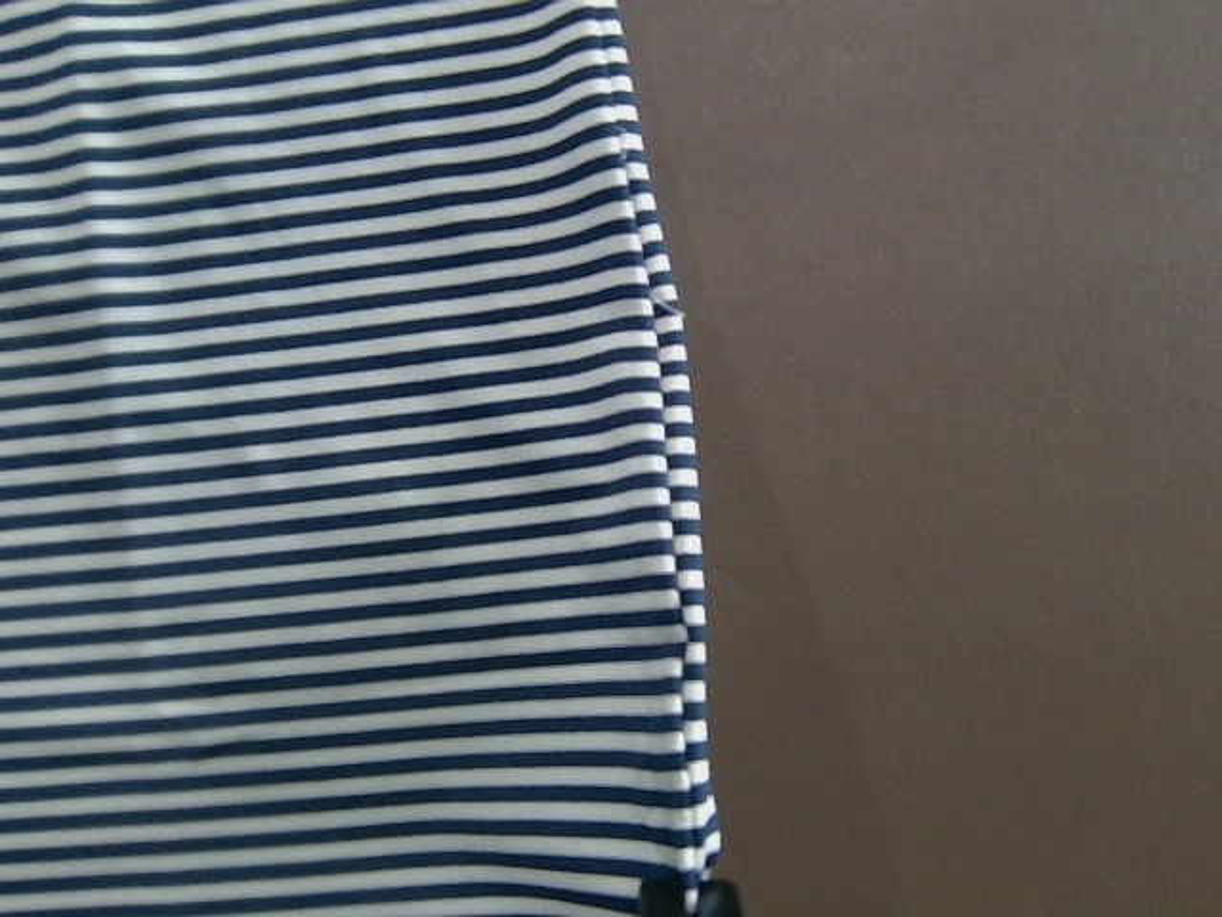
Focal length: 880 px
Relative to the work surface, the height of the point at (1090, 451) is zero inches.
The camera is seven inches above the work surface.
